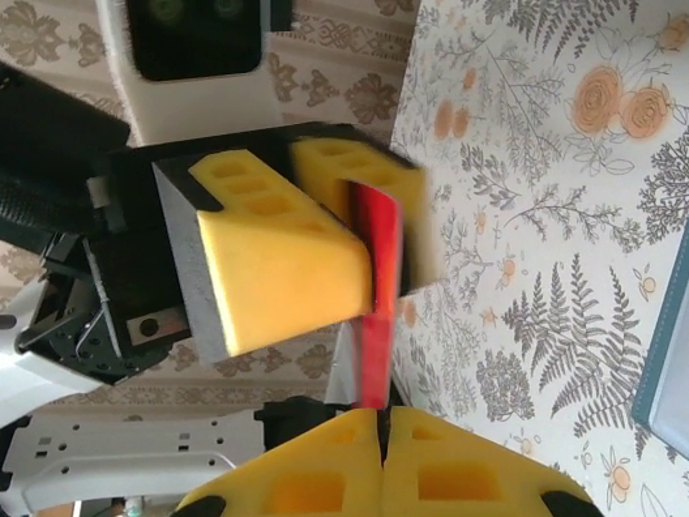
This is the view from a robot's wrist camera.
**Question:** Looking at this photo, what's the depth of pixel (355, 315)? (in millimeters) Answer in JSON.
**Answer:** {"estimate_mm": 106}

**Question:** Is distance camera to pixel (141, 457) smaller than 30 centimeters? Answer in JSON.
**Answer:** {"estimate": false}

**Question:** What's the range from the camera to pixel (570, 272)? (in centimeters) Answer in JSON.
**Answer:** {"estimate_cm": 30.2}

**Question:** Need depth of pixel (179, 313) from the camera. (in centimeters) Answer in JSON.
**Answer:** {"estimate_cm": 17.3}

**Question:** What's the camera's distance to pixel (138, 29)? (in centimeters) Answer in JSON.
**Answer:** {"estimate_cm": 14.4}

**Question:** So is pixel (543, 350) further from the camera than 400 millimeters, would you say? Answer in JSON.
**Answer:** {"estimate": false}

